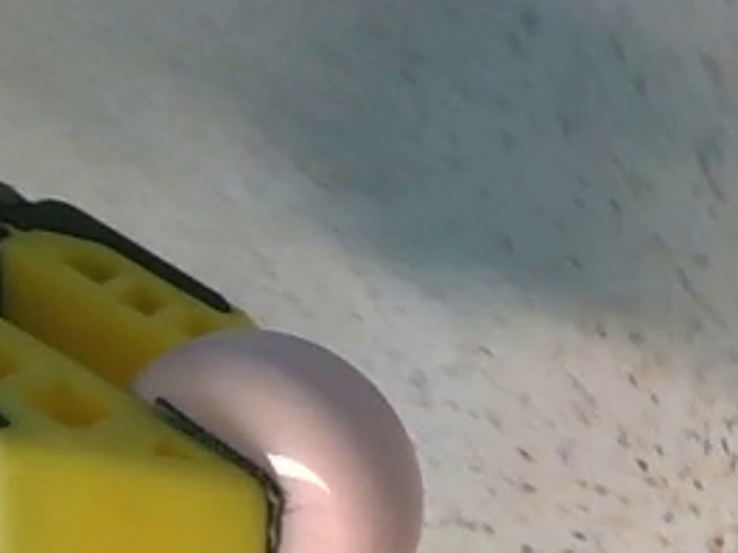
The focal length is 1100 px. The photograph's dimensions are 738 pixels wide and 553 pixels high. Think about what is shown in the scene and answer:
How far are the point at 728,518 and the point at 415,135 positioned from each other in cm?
13.1

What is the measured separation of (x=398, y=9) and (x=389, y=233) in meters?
0.061

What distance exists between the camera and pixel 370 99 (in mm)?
305

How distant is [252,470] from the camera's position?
142 millimetres

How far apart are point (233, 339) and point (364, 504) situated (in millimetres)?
29

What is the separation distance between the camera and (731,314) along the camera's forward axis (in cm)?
21.1

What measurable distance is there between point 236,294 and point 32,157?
0.166 metres

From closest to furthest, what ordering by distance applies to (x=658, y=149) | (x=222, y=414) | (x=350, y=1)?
(x=222, y=414)
(x=658, y=149)
(x=350, y=1)

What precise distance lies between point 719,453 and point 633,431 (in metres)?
0.021

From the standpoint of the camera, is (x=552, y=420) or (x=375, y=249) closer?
(x=552, y=420)

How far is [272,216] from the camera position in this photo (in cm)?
32.9

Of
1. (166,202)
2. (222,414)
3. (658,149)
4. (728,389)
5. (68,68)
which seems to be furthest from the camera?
(68,68)

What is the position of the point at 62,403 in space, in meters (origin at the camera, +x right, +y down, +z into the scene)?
(-0.039, 0.016, 0.140)

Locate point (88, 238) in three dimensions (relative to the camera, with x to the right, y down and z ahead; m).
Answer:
(-0.047, -0.006, 0.190)

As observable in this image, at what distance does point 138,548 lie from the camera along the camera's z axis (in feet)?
0.446

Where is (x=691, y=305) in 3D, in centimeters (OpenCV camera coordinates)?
(6.5, 0.6, 21.8)

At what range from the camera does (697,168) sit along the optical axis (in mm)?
223

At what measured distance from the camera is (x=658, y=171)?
230 mm

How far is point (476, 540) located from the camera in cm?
24.7

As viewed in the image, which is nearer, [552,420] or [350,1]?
[552,420]

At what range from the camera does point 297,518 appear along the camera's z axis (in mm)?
143

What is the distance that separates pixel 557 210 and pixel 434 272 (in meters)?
0.039

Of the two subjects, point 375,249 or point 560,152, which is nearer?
point 560,152
